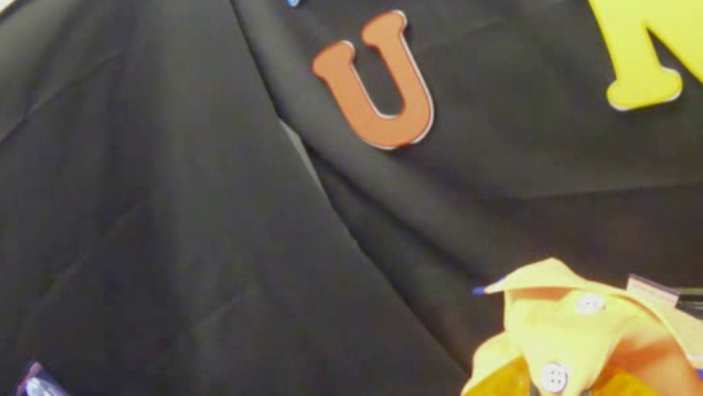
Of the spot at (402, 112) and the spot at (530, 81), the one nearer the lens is the spot at (530, 81).
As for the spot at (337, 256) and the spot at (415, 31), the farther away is the spot at (337, 256).
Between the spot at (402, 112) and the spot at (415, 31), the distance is 20.5 centimetres.
